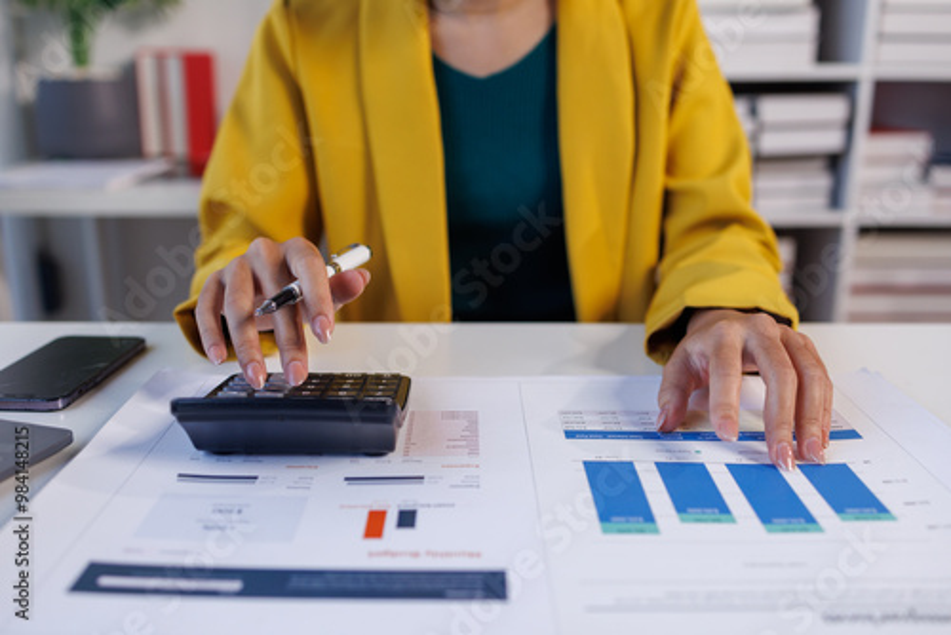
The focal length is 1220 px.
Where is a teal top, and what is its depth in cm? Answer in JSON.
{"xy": [506, 189], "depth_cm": 112.6}
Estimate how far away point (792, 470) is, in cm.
67.9
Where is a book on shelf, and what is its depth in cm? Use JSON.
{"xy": [177, 105], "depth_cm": 188.5}
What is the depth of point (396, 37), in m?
1.049
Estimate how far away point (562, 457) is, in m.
0.693
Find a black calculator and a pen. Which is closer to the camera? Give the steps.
Black calculator: pixel (299, 415), depth ≈ 68.2 cm
Pen: pixel (333, 269), depth ≈ 78.9 cm
Compare the depths: 68.2 < 78.9
Closer: black calculator
